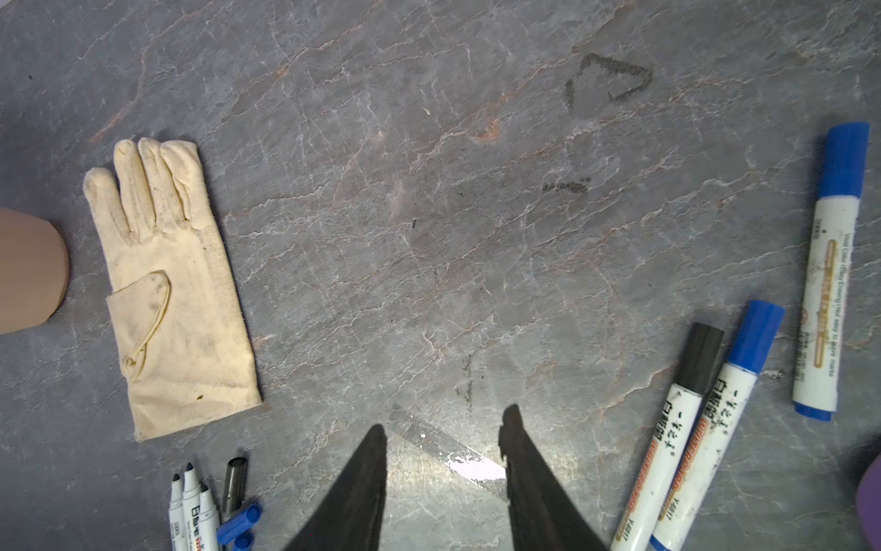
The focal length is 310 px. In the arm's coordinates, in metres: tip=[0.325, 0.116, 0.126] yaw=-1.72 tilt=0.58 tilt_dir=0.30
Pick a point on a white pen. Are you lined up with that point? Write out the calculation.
White pen: at (738, 373)
Where the gripper would land: (489, 356)
Error right in the picture ≈ 0.128 m
Error up in the picture ≈ 0.001 m
Picture right, in the arm's axes = (cos(yaw), sin(yaw)) = (cos(-1.72), sin(-1.72)) = (-0.149, -0.989)
Picture up, in the arm's axes = (-sin(yaw), cos(yaw)) = (0.989, -0.149)
Move = error right × picture right + error up × picture up = 0.128 × (-0.149, -0.989) + 0.001 × (0.989, -0.149) = (-0.018, -0.127) m
New position = tip + move = (0.325, 0.116) + (-0.018, -0.127) = (0.307, -0.011) m
Distance to move = √((-0.018)² + (-0.127)²) = 0.128 m
Lined up (within 0.02 m)? 0.128 ≥ 0.02, so no
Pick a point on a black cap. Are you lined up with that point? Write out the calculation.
Black cap: at (695, 373)
Where the gripper would land: (489, 356)
Error right in the picture ≈ 0.110 m
Error up in the picture ≈ -0.001 m
Picture right, in the arm's axes = (cos(yaw), sin(yaw)) = (cos(-1.72), sin(-1.72)) = (-0.149, -0.989)
Picture up, in the arm's axes = (-sin(yaw), cos(yaw)) = (0.989, -0.149)
Move = error right × picture right + error up × picture up = 0.110 × (-0.149, -0.989) + (-0.001) × (0.989, -0.149) = (-0.017, -0.109) m
New position = tip + move = (0.325, 0.116) + (-0.017, -0.109) = (0.308, 0.007) m
Distance to move = √((-0.017)² + (-0.109)²) = 0.110 m
Lined up (within 0.02 m)? 0.110 ≥ 0.02, so no
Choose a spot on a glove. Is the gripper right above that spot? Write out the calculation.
Glove: at (172, 303)
Where the gripper would land: (489, 356)
Error right in the picture ≈ -0.274 m
Error up in the picture ≈ 0.030 m
Picture right, in the arm's axes = (cos(yaw), sin(yaw)) = (cos(-1.72), sin(-1.72)) = (-0.149, -0.989)
Picture up, in the arm's axes = (-sin(yaw), cos(yaw)) = (0.989, -0.149)
Move = error right × picture right + error up × picture up = -0.274 × (-0.149, -0.989) + 0.030 × (0.989, -0.149) = (0.070, 0.267) m
New position = tip + move = (0.325, 0.116) + (0.070, 0.267) = (0.395, 0.383) m
Distance to move = √(0.070² + 0.267²) = 0.276 m
Lined up (within 0.02 m)? 0.276 ≥ 0.02, so no
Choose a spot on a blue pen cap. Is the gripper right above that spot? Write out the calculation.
Blue pen cap: at (763, 320)
Where the gripper would land: (489, 356)
Error right in the picture ≈ 0.140 m
Error up in the picture ≈ 0.026 m
Picture right, in the arm's axes = (cos(yaw), sin(yaw)) = (cos(-1.72), sin(-1.72)) = (-0.149, -0.989)
Picture up, in the arm's axes = (-sin(yaw), cos(yaw)) = (0.989, -0.149)
Move = error right × picture right + error up × picture up = 0.140 × (-0.149, -0.989) + 0.026 × (0.989, -0.149) = (0.005, -0.142) m
New position = tip + move = (0.325, 0.116) + (0.005, -0.142) = (0.330, -0.026) m
Distance to move = √(0.005² + (-0.142)²) = 0.142 m
Lined up (within 0.02 m)? 0.142 ≥ 0.02, so no
